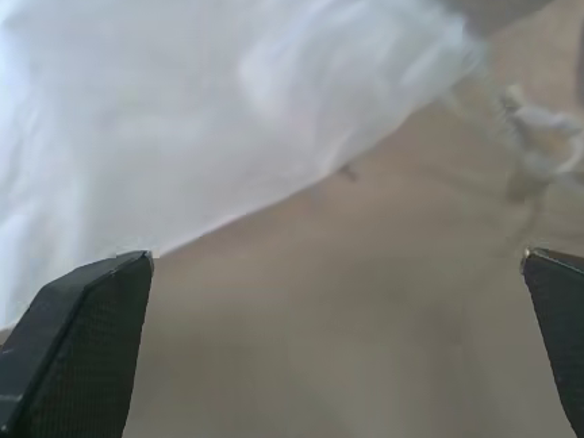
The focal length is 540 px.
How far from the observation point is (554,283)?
0.300 ft

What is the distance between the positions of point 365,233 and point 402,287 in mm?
20

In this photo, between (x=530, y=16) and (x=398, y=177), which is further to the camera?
(x=530, y=16)

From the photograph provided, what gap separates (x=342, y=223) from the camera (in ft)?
0.505

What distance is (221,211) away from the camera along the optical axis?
0.486ft

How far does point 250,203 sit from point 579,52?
187mm

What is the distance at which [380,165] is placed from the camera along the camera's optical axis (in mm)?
174

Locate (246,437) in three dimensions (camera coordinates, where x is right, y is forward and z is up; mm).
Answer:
(-9, 100, -42)

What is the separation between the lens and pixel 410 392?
0.386 feet

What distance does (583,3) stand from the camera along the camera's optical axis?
28.5cm

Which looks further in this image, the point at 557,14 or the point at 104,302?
the point at 557,14

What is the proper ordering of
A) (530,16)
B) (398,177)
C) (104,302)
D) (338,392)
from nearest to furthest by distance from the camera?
(104,302) < (338,392) < (398,177) < (530,16)

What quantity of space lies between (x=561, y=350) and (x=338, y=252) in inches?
2.68

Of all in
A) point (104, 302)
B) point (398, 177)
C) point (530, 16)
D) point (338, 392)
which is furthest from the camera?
point (530, 16)

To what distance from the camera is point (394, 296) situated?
0.449ft

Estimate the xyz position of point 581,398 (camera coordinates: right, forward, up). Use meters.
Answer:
(0.044, 0.079, -0.027)

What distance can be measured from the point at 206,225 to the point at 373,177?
0.058m

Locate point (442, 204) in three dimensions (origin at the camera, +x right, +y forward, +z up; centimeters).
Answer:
(4.6, 16.5, 0.4)

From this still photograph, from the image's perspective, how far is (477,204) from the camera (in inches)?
6.58

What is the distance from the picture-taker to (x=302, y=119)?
0.185 meters

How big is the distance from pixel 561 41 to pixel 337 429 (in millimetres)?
225
